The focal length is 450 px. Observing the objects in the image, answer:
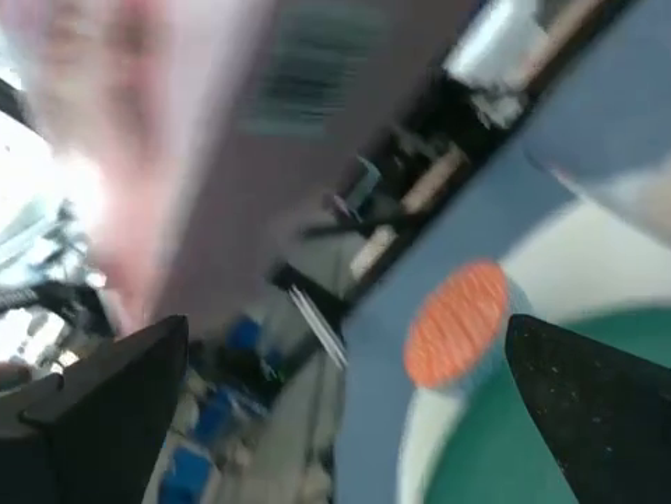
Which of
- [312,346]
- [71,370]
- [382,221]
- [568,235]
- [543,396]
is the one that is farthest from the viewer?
[312,346]

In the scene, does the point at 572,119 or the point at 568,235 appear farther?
the point at 568,235

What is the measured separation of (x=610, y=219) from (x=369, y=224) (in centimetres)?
38.0

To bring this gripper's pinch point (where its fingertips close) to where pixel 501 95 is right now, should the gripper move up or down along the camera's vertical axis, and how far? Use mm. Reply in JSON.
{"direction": "up", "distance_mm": 234}

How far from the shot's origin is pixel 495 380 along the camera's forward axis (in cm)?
32.2

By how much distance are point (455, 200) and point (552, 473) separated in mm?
446

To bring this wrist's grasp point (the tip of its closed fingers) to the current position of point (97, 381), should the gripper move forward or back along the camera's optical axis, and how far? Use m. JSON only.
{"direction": "back", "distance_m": 0.042}

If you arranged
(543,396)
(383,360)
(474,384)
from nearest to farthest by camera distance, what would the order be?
1. (543,396)
2. (474,384)
3. (383,360)

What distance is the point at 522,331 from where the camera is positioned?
0.337 ft

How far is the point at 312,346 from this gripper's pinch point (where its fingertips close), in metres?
0.75

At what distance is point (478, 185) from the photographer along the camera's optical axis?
0.63 metres

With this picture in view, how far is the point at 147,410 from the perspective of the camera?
0.08m

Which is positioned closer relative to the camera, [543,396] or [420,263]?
[543,396]

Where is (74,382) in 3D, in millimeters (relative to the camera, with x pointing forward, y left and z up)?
(67, 41, -20)

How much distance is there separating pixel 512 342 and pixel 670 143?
14.1 centimetres

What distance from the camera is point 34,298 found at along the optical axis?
25.53 inches

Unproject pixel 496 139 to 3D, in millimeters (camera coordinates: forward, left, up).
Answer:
(640, -221, 155)

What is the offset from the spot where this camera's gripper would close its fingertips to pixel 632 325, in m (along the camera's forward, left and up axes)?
(0.149, -0.161, -0.021)

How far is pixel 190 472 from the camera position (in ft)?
10.56

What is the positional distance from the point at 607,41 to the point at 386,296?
416 mm

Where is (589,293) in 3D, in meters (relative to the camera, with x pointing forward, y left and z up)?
(0.343, -0.185, -0.030)

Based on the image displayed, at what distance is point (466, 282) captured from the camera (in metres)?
0.39

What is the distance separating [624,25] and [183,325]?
2.060ft

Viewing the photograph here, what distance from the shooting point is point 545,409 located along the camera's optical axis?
9.4cm

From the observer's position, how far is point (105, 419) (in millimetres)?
68

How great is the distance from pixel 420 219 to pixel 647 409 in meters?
0.64

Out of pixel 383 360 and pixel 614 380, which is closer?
pixel 614 380
